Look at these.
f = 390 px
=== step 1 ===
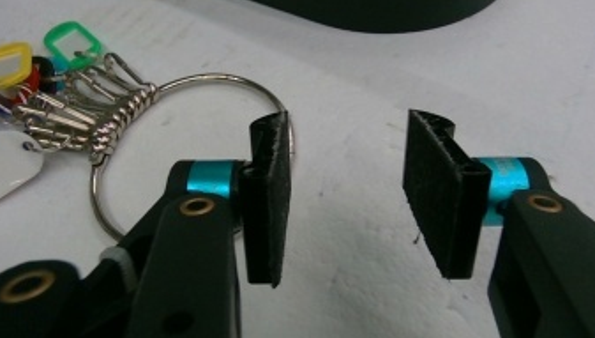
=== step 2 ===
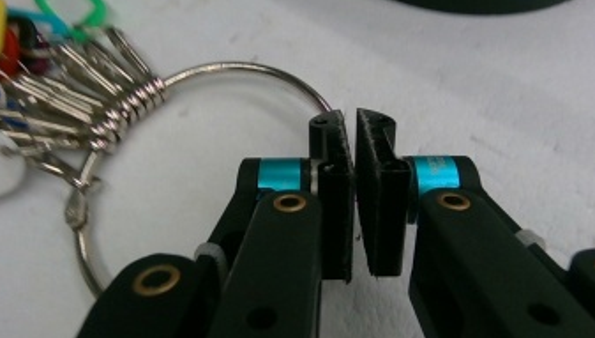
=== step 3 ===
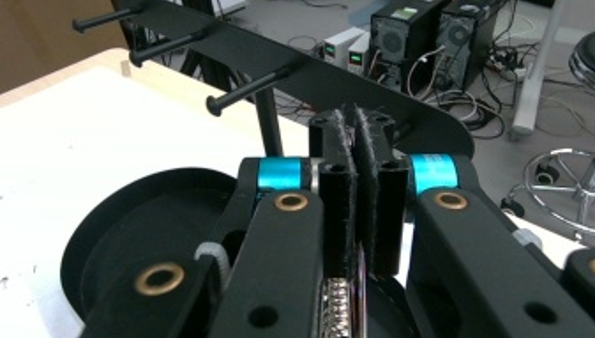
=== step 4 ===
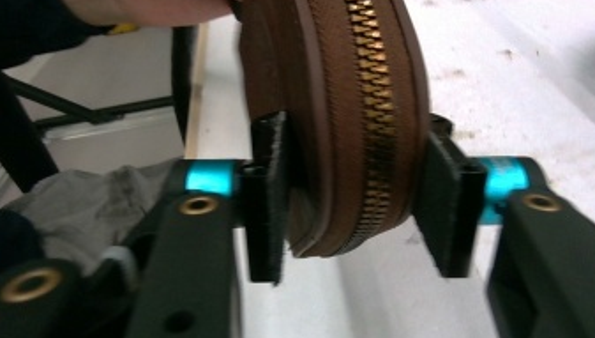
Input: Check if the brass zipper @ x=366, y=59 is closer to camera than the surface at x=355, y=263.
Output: Yes
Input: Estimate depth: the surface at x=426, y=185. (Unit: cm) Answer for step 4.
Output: 9.4 centimetres or so.
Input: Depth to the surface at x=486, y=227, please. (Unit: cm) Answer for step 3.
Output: Its depth is about 6.5 centimetres.
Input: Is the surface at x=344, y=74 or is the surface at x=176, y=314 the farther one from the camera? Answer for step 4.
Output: The more distant is the surface at x=344, y=74.
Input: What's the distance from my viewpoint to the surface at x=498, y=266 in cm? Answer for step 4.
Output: 7.6 centimetres.
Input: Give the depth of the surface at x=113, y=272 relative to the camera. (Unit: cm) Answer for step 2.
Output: 11.2 centimetres or so.
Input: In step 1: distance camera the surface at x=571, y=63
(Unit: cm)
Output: It's 16.6 centimetres away.
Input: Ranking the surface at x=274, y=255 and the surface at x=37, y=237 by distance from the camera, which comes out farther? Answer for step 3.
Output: the surface at x=37, y=237
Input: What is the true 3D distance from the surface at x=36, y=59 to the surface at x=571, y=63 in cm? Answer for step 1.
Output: Just about 25.3 centimetres.
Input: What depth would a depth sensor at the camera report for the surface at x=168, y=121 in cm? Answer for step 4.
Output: 154.0 centimetres, roughly.
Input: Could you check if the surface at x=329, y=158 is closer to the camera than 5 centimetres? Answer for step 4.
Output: No
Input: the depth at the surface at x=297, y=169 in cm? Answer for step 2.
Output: I'd estimate 9.1 centimetres.
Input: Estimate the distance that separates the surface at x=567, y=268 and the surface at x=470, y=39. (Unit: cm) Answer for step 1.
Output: Straight line: 15.3 centimetres.
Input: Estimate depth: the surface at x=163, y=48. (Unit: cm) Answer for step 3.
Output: It's roughly 20.4 centimetres from the lens.
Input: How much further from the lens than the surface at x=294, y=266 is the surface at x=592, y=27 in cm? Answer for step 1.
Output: Just about 4.5 centimetres.
